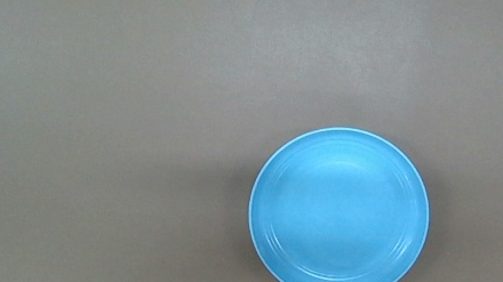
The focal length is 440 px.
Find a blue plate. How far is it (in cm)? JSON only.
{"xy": [340, 211], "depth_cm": 50.9}
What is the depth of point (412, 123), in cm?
49.3
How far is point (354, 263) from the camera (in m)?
0.52
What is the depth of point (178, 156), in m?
0.50
